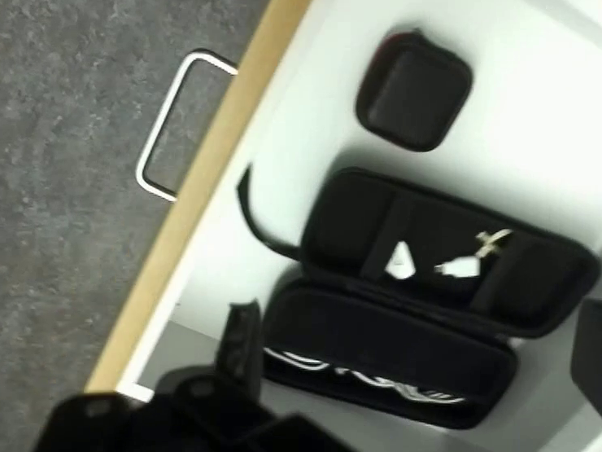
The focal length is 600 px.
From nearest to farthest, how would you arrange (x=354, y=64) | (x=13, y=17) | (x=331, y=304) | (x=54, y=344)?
(x=354, y=64), (x=331, y=304), (x=13, y=17), (x=54, y=344)

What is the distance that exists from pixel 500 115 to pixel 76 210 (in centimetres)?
99.1

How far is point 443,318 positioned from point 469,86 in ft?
0.65

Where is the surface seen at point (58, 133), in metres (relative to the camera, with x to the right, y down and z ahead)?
(-0.472, -0.179, 1.172)

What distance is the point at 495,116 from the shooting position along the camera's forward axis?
46.1cm

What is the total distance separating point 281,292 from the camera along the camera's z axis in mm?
494

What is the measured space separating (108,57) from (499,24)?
0.86m

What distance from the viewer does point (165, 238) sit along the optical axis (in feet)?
1.21

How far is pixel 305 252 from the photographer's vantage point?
0.48 m

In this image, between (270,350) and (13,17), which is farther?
(13,17)

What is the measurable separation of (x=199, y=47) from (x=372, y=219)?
761 mm

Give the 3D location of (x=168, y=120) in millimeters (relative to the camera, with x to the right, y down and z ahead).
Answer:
(-257, -205, 1168)

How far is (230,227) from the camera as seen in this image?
1.604 ft

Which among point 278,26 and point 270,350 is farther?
point 270,350

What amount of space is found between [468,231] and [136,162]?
86.3 cm

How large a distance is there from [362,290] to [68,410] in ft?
1.31

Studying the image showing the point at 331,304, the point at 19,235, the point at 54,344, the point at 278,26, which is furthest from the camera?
the point at 54,344

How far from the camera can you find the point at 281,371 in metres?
0.52

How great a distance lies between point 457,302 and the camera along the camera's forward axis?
51.4 cm

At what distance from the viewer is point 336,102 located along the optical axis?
450 millimetres

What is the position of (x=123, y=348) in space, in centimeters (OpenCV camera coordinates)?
(-12.0, 8.2, 39.9)

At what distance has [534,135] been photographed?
0.47m
